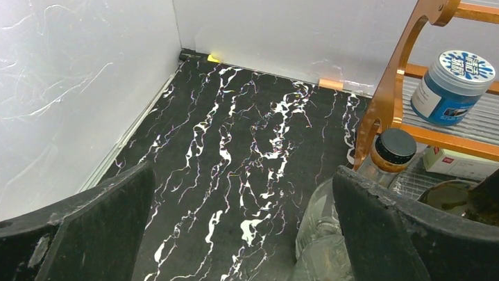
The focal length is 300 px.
<question>In the camera image, with column numbers increasing rightward, does the dark bottle at pixel 486,202 have a larger or smaller column number than the gripper?
a. larger
b. smaller</question>
<answer>a</answer>
<question>If this photo were flipped vertically, which side would the dark bottle at pixel 486,202 be on, left or right?
a. left
b. right</question>
<answer>b</answer>
